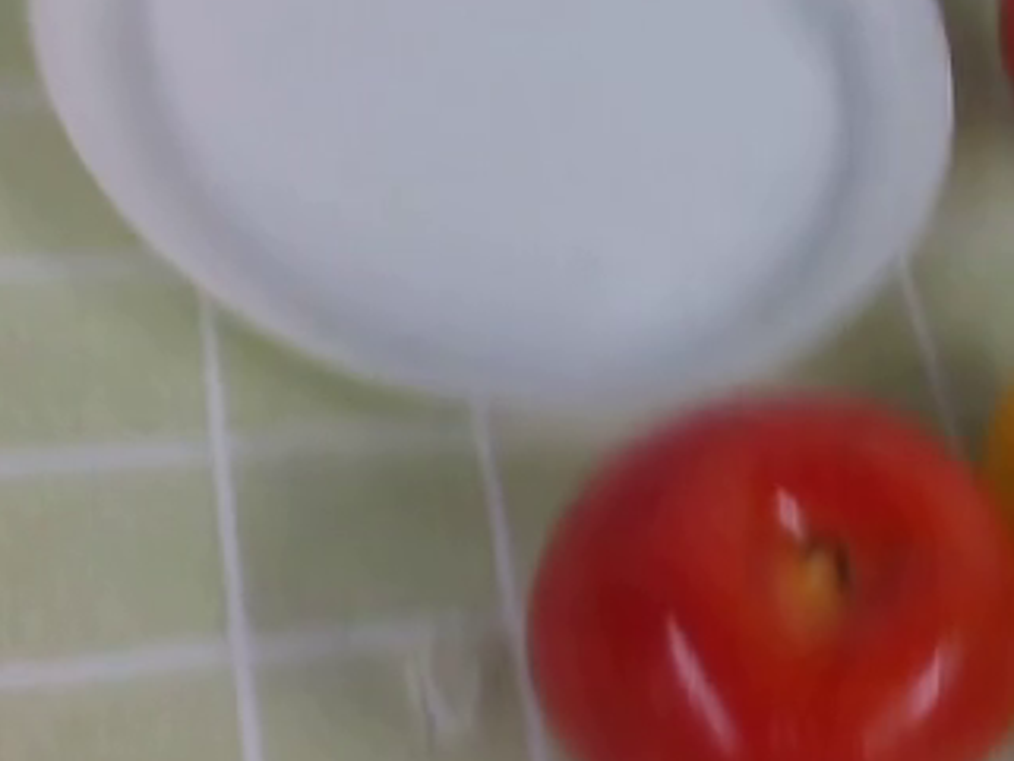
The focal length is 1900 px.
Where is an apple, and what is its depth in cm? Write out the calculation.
Position in the image: (788, 617)
Opposite edges: (546, 720), (1007, 535)
Size in the image = sqrt((1007 - 546)^2 + (720 - 535)^2) = 497 px
Actual size ≈ 7.7 cm
Depth = focal length * actual size / size in the image = 1900 * 7.7 / 497 = 29.4 cm
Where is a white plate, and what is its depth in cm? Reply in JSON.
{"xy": [472, 26], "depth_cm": 40.1}
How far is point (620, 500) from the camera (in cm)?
29.1
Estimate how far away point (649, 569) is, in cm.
28.1
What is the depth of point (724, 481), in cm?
28.7
